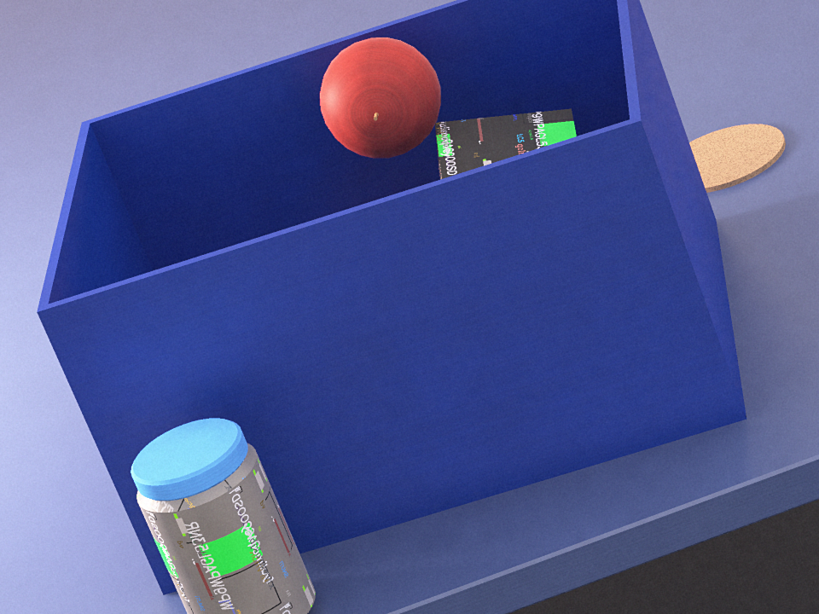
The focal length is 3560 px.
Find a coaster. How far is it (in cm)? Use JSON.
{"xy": [736, 153], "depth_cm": 261.8}
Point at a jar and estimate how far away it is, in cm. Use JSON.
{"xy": [219, 523], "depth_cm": 218.7}
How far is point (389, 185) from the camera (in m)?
2.526
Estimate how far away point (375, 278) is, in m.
2.232
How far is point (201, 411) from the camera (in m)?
2.276
